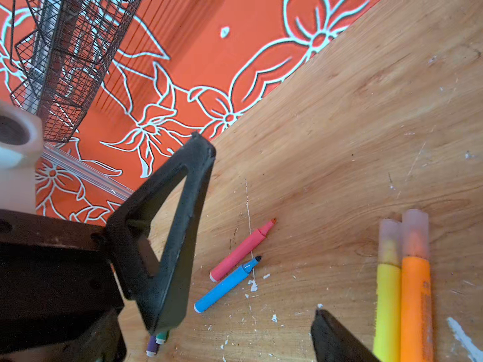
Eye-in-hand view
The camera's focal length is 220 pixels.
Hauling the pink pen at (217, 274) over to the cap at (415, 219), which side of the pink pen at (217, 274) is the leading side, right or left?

right

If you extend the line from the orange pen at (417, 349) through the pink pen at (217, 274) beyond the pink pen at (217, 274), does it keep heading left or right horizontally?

left

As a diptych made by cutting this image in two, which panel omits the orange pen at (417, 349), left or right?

left

